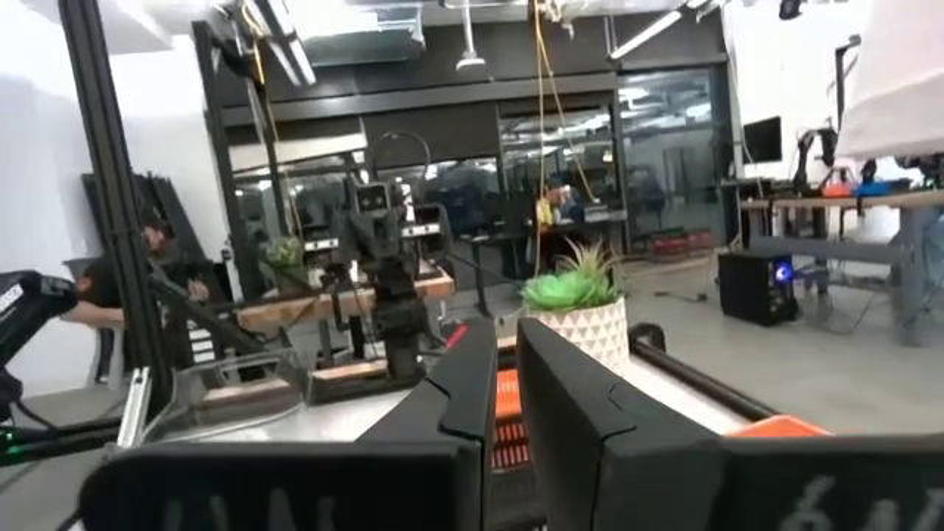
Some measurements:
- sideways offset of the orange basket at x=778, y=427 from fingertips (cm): right by 24.9
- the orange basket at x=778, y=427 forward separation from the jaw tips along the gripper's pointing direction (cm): 23.5
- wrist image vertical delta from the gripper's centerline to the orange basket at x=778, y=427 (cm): down by 21.2
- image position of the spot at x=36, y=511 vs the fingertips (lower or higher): lower
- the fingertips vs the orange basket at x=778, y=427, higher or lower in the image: higher
